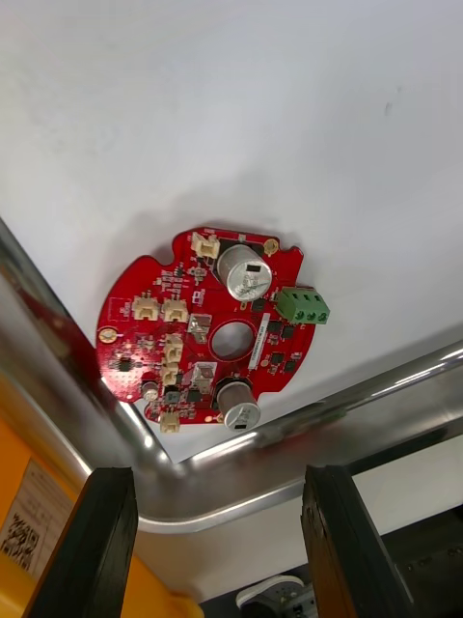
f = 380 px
Q: Who is nearer to the camera, the point at (164, 540) or the point at (41, 504)?
A: the point at (41, 504)
B: the point at (164, 540)
A: A
Q: Who is nearer to the camera, the point at (396, 554) or the point at (202, 234)?
A: the point at (396, 554)
B: the point at (202, 234)
A: B
Q: Who is nearer to the camera, the point at (147, 487) or the round red circuit board located at (125, 338)?
A: the round red circuit board located at (125, 338)
B: the point at (147, 487)
A: A
Q: Who is nearer to the camera, the point at (40, 451) or the point at (107, 186)?
A: the point at (107, 186)
B: the point at (40, 451)
A: A
